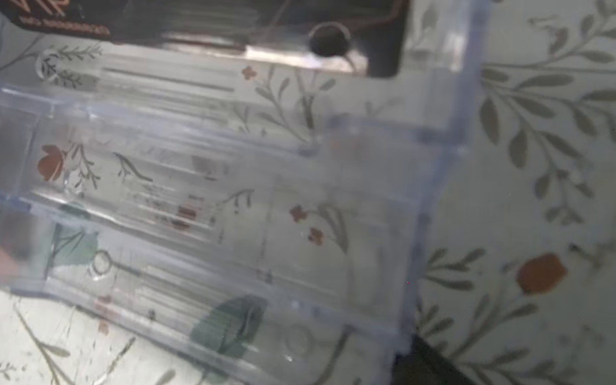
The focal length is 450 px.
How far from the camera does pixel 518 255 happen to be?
0.411 ft

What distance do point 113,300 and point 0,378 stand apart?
5.0cm

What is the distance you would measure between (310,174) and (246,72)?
0.109 feet

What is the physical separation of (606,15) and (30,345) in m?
0.178

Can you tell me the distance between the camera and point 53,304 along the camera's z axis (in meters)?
0.138

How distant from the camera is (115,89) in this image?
0.451 ft

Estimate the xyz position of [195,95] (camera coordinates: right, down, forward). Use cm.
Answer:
(-3.4, -2.8, 13.4)

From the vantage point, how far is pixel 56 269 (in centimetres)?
13.8

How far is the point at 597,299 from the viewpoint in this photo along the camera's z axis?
0.124 meters

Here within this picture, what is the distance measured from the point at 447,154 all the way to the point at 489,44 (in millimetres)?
28

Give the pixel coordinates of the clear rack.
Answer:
[242, 267]

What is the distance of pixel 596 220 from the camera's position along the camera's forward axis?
0.406 ft

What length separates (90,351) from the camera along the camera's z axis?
0.136 metres

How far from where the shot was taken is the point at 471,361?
0.413 feet

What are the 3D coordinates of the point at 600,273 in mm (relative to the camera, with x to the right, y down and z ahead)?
(58, 14, 124)
